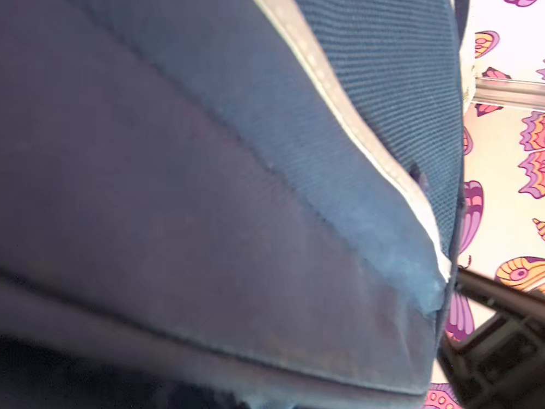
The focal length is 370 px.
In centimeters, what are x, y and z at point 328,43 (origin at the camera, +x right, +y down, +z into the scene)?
(1.1, -3.2, 8.2)

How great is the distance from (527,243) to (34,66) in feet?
2.66

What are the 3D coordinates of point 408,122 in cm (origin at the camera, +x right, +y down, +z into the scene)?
(4.2, -2.4, 12.6)

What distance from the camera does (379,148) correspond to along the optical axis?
0.351 feet

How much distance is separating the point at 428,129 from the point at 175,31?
111mm

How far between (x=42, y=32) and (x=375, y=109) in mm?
86

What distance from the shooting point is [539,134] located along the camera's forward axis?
2.467 feet

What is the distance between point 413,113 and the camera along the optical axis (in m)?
0.13

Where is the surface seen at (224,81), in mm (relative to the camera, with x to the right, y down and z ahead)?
(-8, -19, 59)

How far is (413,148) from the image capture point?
5.27 inches

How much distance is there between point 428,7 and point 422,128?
0.04 metres

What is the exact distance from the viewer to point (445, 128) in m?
0.15

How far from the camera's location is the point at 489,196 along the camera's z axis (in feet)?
2.47

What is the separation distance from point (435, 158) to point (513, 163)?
0.71m

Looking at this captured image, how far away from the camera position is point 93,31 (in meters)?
0.05

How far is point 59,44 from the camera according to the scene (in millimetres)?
44

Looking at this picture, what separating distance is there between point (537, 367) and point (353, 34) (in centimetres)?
19.7

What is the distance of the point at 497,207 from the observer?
0.74m
